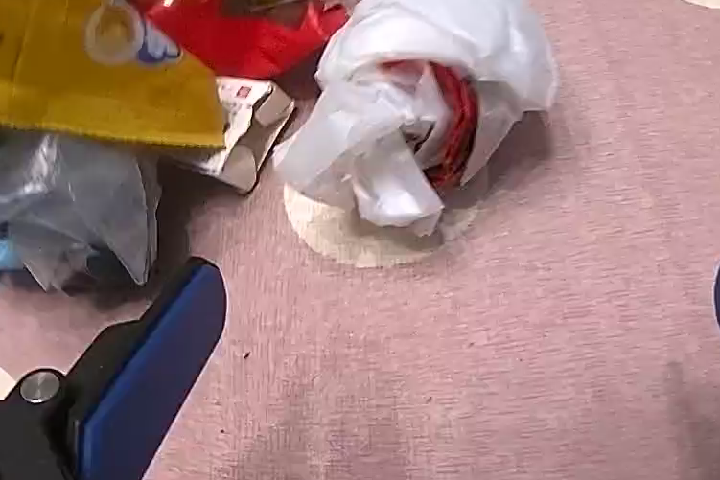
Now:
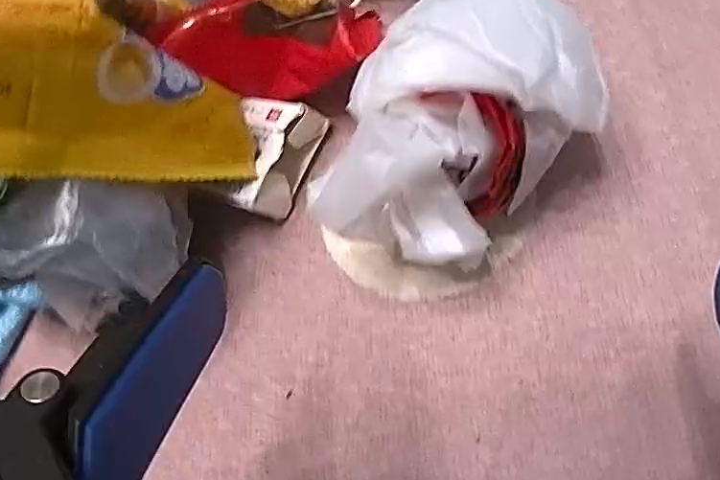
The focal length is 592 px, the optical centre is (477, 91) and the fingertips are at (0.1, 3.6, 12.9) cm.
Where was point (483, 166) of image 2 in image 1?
[439, 135]
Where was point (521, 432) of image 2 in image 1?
[471, 394]
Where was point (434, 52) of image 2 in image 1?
[398, 24]
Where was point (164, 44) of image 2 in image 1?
[147, 14]
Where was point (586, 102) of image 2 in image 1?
[536, 78]
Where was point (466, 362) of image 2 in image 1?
[418, 325]
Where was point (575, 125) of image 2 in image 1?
[525, 100]
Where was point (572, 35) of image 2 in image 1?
[525, 18]
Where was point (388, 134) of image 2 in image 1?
[353, 98]
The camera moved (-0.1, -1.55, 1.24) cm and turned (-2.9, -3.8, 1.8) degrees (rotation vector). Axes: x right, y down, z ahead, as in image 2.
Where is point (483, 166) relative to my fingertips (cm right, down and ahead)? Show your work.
In image 1: (439, 135)
Lens distortion: small
Corrected for the turn = (439, 135) rotated by (2.9, 3.8, -1.8) degrees = (479, 105)
Parallax in y = 105 − 166 = -61 px
Pixels from centre = 105 − 91 = 14 px
Depth = (focal length × move down − pixels from centre × move ahead) ÷ parallax = (592 × (-1.55) − 14 × 1.24) ÷ (-61) = (-917.6 − 17.36) ÷ (-61) = -934.96 ÷ (-61) = 15.3 cm
Right of the camera = (x − centre x) × depth ÷ focal length = (483 − 477) × 15.3 ÷ 592 = 0.2 cm
Down from the camera = (y − centre y) × depth ÷ focal length = (166 − 91) × 15.3 ÷ 592 = 1.9 cm
From the fingertips = (right, down, depth) − fingertips = (0.2, 1.9, 15.3) − (0.1, 3.6, 12.9) = (0.1, -1.7, 2.4) cm
Between the fingers? no
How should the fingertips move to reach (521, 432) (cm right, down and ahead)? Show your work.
In image 1: (471, 394)
Lens distortion: too large to triangulate
Estimated depth ≈ 13.8 cm
Right of the camera ≈ 1.1 cm
Down from the camera ≈ 9.1 cm
From the fingertips = (right, down, depth) − fingertips = (1.1, 9.1, 13.8) − (0.1, 3.6, 12.9) = (1.0, 5.5, 0.9) cm
Between the fingers? no
